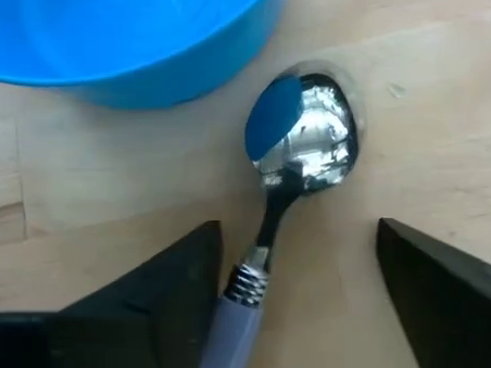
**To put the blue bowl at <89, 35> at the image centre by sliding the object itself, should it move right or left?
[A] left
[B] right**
[B]

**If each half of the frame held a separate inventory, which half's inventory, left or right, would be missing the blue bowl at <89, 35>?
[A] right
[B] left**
[A]

